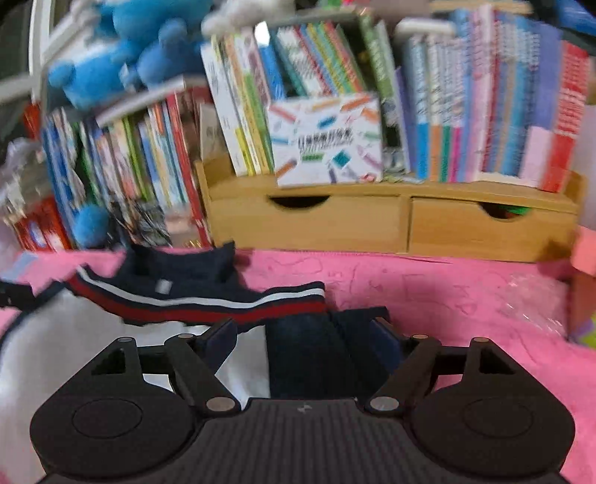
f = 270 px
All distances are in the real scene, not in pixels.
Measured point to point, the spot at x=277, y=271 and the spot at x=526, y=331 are 26 cm apart.
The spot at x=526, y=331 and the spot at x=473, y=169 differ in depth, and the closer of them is the spot at x=526, y=331.
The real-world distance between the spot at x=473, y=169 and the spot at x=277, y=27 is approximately 29 cm.
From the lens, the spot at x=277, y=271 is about 31 cm away.
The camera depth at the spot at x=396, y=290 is 26 cm.
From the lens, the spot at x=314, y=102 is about 25 cm away.
